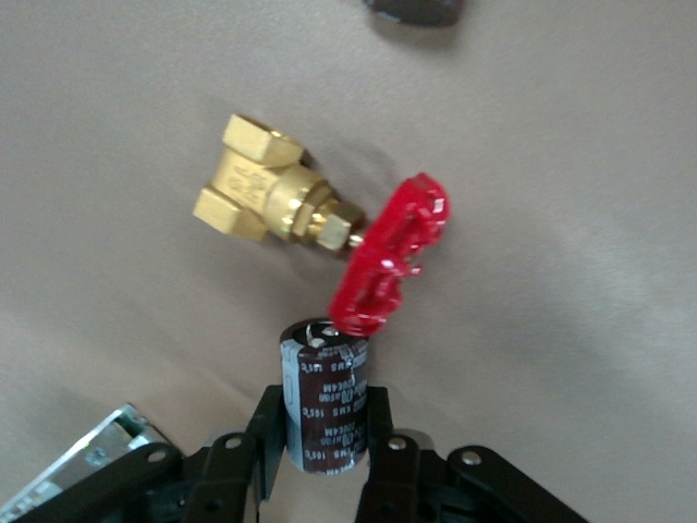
- Point to a brass valve.
- x=328, y=233
- how far apart pixel x=219, y=92 and pixel x=640, y=494
- In the real scene, pixel x=219, y=92 and pixel x=640, y=494 are separated by 0.224 m, point to point.
